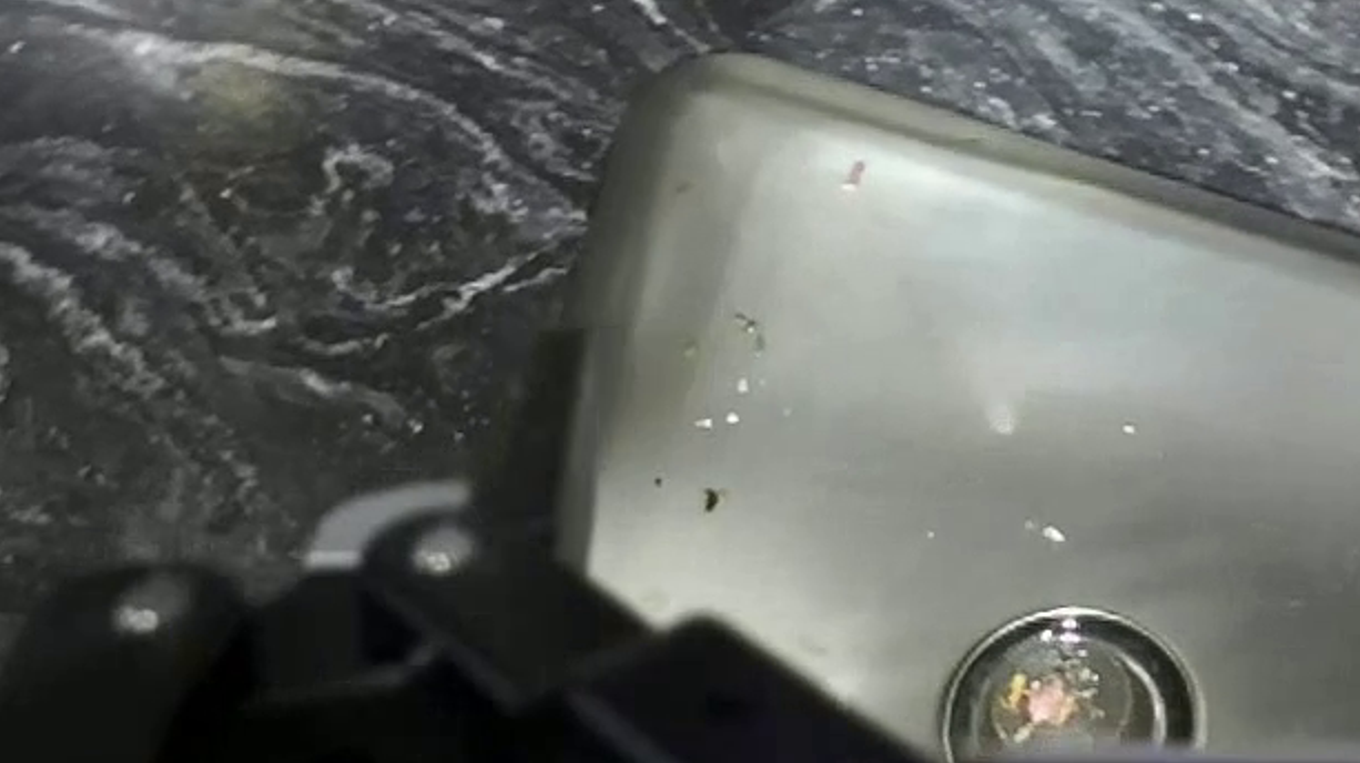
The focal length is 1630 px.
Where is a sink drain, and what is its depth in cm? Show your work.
Position in the image: (1066, 684)
Endpoints: (946, 691), (1182, 670)
Apparent span = sqrt((1182 - 946)**2 + (691 - 670)**2) = 237 px
Physical span ~ 10.3 cm
Distance from the camera = focal length * physical span / apparent span = 1630 * 10.3 / 237 = 70.8 cm
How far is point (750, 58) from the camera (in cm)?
49.6
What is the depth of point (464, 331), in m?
0.511
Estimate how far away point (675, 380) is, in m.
0.682
